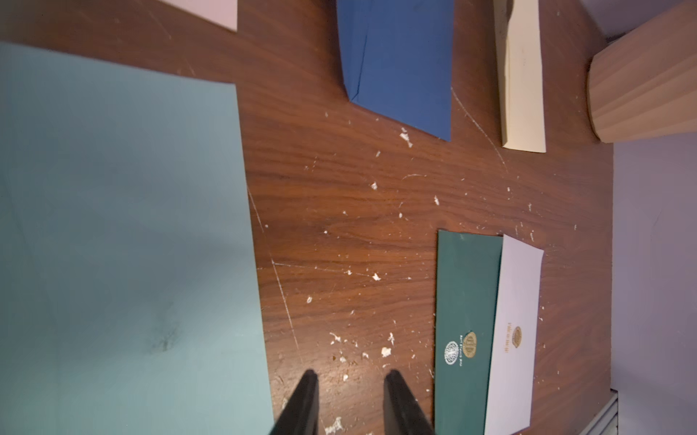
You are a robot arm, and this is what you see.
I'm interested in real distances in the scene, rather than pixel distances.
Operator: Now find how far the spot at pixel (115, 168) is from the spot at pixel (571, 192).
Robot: About 0.555 m.
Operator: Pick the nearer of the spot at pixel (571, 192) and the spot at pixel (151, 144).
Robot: The spot at pixel (151, 144).
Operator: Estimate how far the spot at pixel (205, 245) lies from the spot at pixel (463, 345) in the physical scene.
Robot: About 0.248 m.
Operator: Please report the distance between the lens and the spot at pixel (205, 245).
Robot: About 0.129 m.
